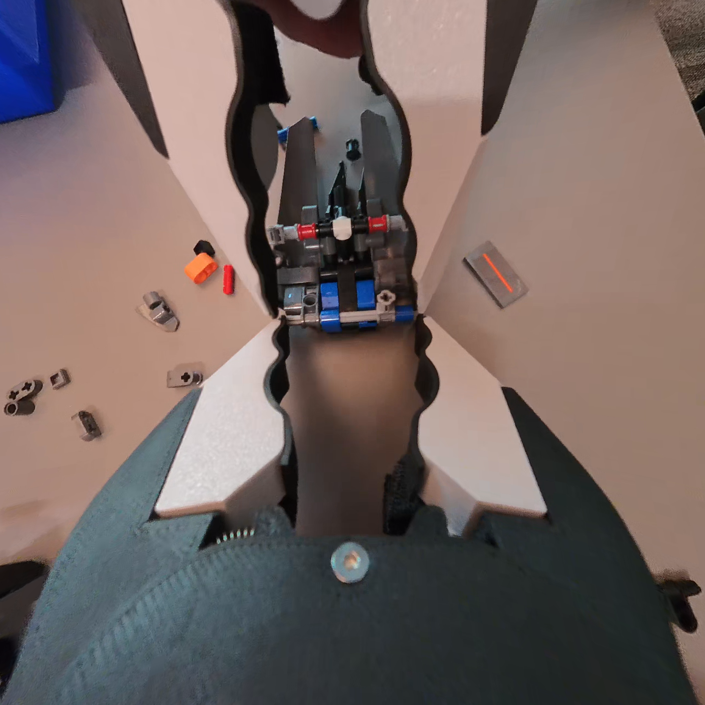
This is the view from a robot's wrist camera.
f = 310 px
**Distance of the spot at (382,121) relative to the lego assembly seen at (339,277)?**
95 millimeters.

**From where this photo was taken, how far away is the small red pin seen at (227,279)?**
157 millimeters.

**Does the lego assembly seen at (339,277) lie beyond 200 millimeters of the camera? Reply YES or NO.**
NO.

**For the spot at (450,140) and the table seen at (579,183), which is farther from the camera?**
The table seen at (579,183).

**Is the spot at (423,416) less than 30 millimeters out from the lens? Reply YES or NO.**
NO.

